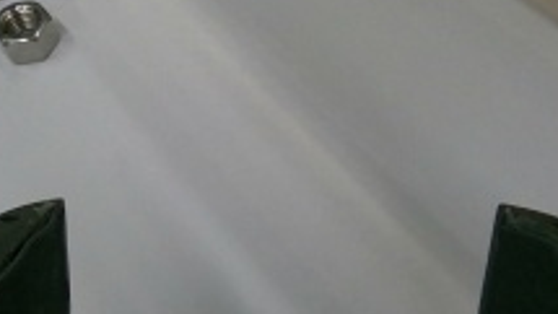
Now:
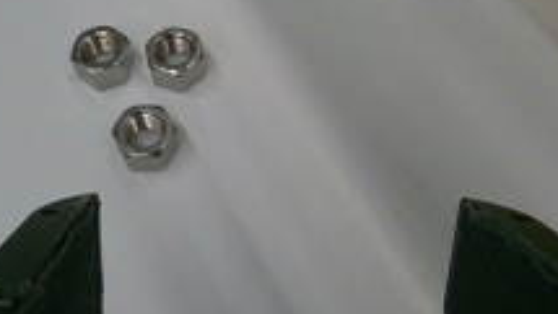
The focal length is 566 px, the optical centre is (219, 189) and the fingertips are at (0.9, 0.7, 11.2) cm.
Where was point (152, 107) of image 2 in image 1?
[28, 3]
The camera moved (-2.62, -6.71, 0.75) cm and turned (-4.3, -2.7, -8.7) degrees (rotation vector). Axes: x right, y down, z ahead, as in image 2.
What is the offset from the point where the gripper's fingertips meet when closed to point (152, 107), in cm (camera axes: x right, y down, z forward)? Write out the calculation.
Match in image 1: (28, 3)
Lens distortion: small
With the camera's turn undone = (28, 3) rotated by (4.3, 2.7, 8.7) degrees = (86, -68)
Shift in y = -68 - 107 = -175 px
Pixels from centre = -68 - 189 = -257 px
Depth = (focal length * move down - pixels from centre * move ahead) / shift = (566 * (-6.71) - (-257) * 0.75) / (-175) = (-3797.86 - (-192.75)) / (-175) = -3605.11 / (-175) = 20.6 cm
Right of the camera = (x - centre x) * depth / focal length = (152 - 219) * 20.6 / 566 = -2.4 cm
Down from the camera = (y - centre y) * depth / focal length = (107 - 189) * 20.6 / 566 = -3.0 cm
Offset = (right, down, depth) - fingertips = (-2.4, -3.0, 20.6) - (0.9, 0.7, 11.2) = (-3.3, -3.7, 9.4) cm
Between the fingers? no
